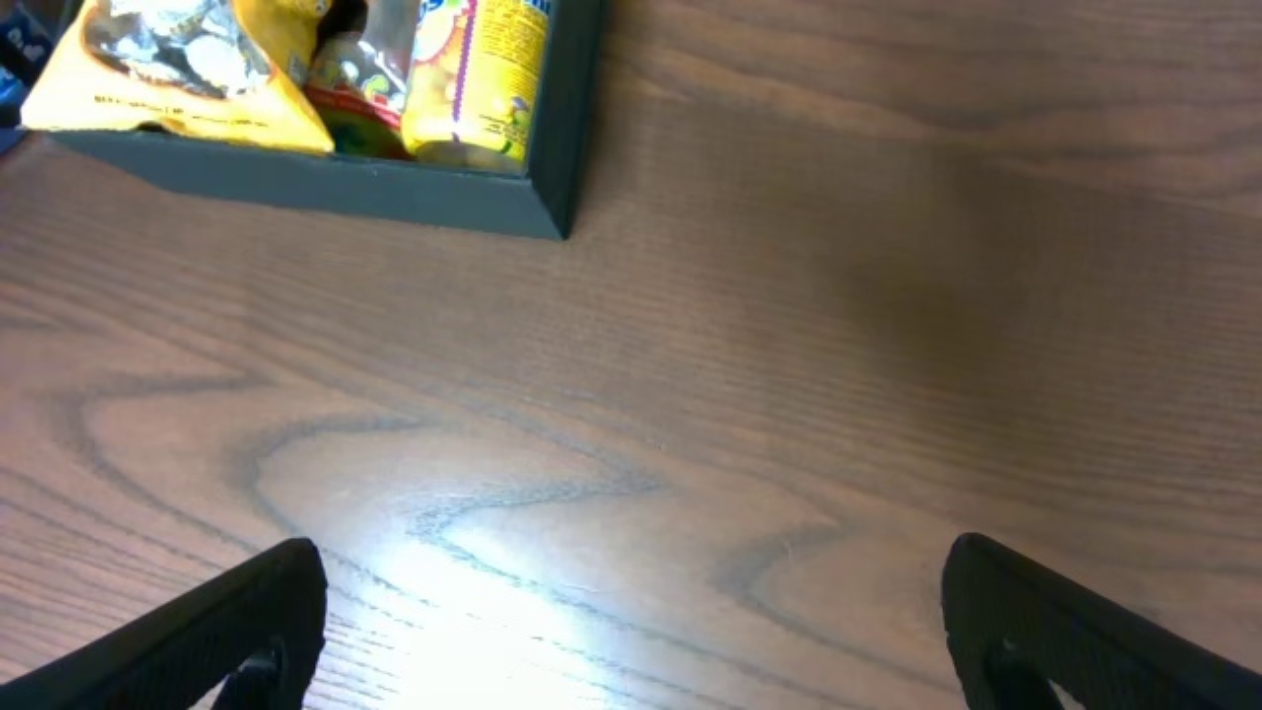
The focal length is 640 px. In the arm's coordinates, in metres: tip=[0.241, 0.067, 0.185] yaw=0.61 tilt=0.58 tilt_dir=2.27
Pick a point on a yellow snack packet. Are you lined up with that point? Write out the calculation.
Yellow snack packet: at (182, 66)
Spot straight below the gripper: (652, 496)
Error right in the image ≈ -0.176 m
Error up in the image ≈ 0.163 m
Image right, in the arm's axes = (cos(yaw), sin(yaw)) = (cos(0.61), sin(0.61)) = (0.820, 0.573)
Image up, in the arm's axes = (-sin(yaw), cos(yaw)) = (-0.573, 0.820)
Move = error right × image right + error up × image up = -0.176 × (0.820, 0.573) + 0.163 × (-0.573, 0.820) = (-0.238, 0.033) m
Goal = tip + move = (0.241, 0.067) + (-0.238, 0.033) = (0.003, 0.100) m
Distance to move = √((-0.238)² + 0.033²) = 0.240 m
Lined up (within 0.02 m)? 0.240 ≥ 0.02, so no
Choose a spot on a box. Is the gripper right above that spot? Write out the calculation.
Box: at (401, 190)
Spot straight below the gripper: (652, 496)
Error right in the image ≈ -0.100 m
Error up in the image ≈ 0.124 m
Image right, in the arm's axes = (cos(yaw), sin(yaw)) = (cos(0.61), sin(0.61)) = (0.820, 0.573)
Image up, in the arm's axes = (-sin(yaw), cos(yaw)) = (-0.573, 0.820)
Move = error right × image right + error up × image up = -0.100 × (0.820, 0.573) + 0.124 × (-0.573, 0.820) = (-0.153, 0.044) m
Goal = tip + move = (0.241, 0.067) + (-0.153, 0.044) = (0.088, 0.111) m
Distance to move = √((-0.153)² + 0.044²) = 0.159 m
Lined up (within 0.02 m)? 0.159 ≥ 0.02, so no
